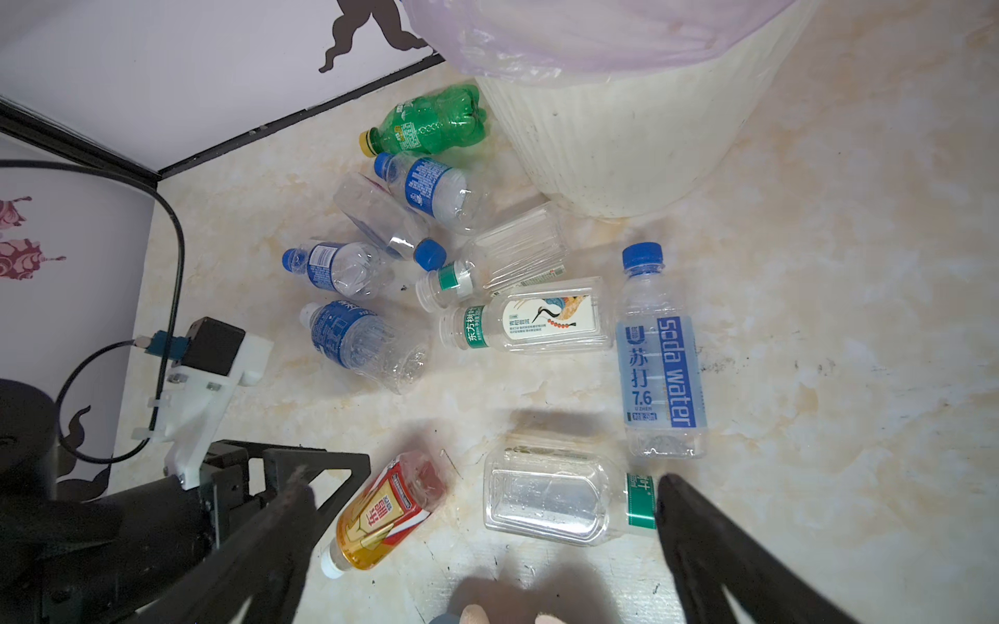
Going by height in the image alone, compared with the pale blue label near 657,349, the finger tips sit lower.
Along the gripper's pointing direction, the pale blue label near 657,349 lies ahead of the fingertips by 6.2 in.
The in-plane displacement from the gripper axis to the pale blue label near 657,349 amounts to 5.3 in to the right and 2.6 in down.
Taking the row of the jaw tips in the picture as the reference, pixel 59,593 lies below it.
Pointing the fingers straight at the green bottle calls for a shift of 2.0 in to the left and 2.9 in up.
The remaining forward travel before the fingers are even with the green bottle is 14.7 in.
